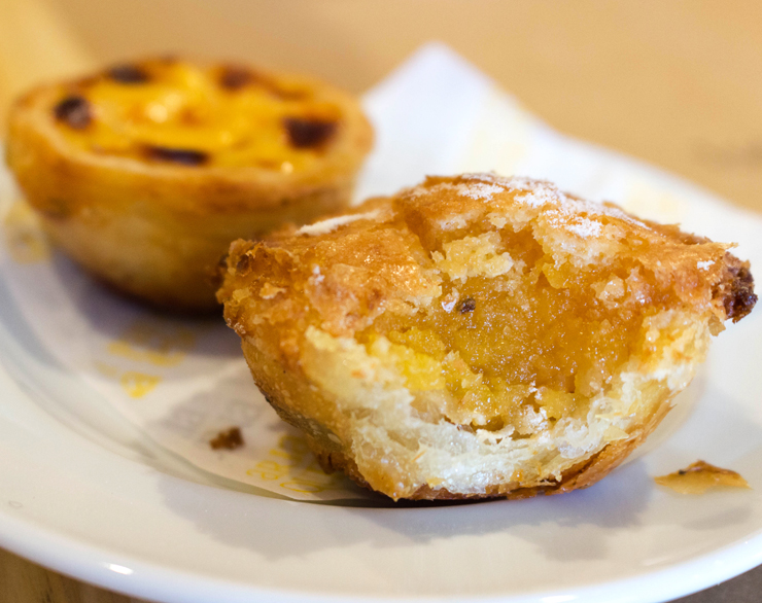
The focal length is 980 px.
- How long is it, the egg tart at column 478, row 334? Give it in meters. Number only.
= 0.071
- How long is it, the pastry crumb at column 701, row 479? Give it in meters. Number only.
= 0.013
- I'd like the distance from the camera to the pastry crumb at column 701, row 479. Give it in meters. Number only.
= 0.140
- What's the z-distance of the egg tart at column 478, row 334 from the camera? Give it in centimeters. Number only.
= 14.1
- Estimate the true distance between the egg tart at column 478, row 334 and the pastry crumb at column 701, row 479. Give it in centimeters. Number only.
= 3.8
